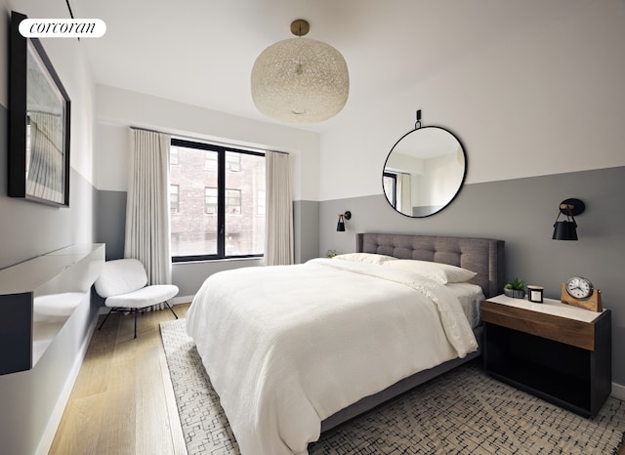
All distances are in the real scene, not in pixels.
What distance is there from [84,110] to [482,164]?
3.86 metres

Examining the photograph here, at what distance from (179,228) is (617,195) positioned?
15.4 feet

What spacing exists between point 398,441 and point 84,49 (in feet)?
13.4

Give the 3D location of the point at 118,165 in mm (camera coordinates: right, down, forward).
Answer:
(-2543, -814, 3637)

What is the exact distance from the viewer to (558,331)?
6.01 ft

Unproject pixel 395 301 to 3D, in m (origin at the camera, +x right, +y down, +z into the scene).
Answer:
(0.55, 0.50, 1.86)

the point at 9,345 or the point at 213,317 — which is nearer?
the point at 9,345

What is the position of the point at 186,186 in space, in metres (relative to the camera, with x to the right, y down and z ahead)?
(-1.90, -0.61, 4.16)

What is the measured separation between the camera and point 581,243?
212 cm

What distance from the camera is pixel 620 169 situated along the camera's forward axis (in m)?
1.95

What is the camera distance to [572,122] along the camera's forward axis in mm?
2170

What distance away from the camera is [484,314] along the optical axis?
2.21 meters

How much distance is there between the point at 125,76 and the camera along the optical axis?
10.4 ft

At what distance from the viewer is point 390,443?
155cm

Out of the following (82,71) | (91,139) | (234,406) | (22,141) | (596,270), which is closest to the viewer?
(22,141)

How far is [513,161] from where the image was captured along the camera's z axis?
2.49m

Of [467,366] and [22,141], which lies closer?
[22,141]

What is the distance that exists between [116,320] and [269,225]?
2.43 metres

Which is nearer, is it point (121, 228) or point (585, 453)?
point (585, 453)

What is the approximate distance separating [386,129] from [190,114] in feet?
8.84

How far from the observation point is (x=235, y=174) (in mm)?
4570

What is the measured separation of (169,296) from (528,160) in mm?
3899

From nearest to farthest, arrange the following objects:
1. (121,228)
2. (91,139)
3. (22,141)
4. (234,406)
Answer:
(22,141)
(234,406)
(91,139)
(121,228)
